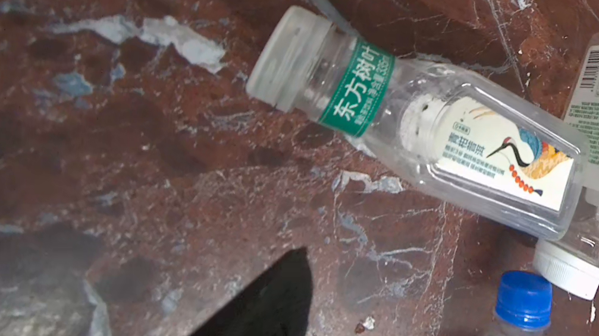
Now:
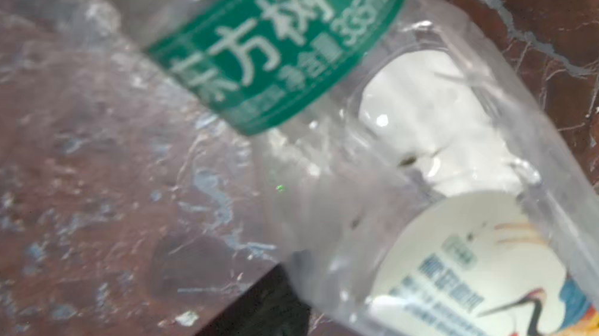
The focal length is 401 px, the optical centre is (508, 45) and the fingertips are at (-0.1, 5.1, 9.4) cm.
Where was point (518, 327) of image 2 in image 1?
[511, 161]
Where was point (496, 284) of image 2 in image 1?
[486, 138]
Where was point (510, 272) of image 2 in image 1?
[489, 131]
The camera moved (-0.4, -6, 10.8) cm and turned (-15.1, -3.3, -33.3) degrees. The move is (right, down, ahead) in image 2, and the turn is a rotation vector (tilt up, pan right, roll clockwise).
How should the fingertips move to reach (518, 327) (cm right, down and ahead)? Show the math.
Same point in image 1: (511, 161)
Lens distortion: small
Without the rotation = (511, 161) rotated by (15.1, 3.3, 33.3) degrees = (500, 48)
Disparity in y = 48 − 327 = -279 px
Pixels from centre = 48 − 45 = 3 px
Depth = (focal length × move down − pixels from centre × move ahead) / disparity = (401 × (-6) − 3 × 10.8) / (-279) = (-2406 − 32.4) / (-279) = -2438.4 / (-279) = 8.7 cm
Right of the camera ≈ 0.2 cm
Down from the camera ≈ 5.8 cm
Offset = (right, down, depth) − fingertips = (0.2, 5.8, 8.7) − (-0.1, 5.1, 9.4) = (0.3, 0.7, -0.7) cm
Would closing now pinch that exact spot? yes
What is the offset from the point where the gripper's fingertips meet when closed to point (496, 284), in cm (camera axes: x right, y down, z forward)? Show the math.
Same point in image 1: (486, 138)
Lens distortion: small
Without the rotation = (486, 138) rotated by (15.1, 3.3, 33.3) degrees = (492, 16)
Disparity in y = 16 − 284 = -268 px
Pixels from centre = 16 − 45 = -29 px
Depth = (focal length × move down − pixels from centre × move ahead) / disparity = (401 × (-6) − (-29) × 10.8) / (-268) = (-2406 − (-313.2)) / (-268) = -2092.8 / (-268) = 7.8 cm
Right of the camera ≈ -0.2 cm
Down from the camera ≈ 4.4 cm
Offset = (right, down, depth) − fingertips = (-0.2, 4.4, 7.8) − (-0.1, 5.1, 9.4) = (-0.1, -0.7, -1.6) cm
Would closing now pinch that exact spot? maybe
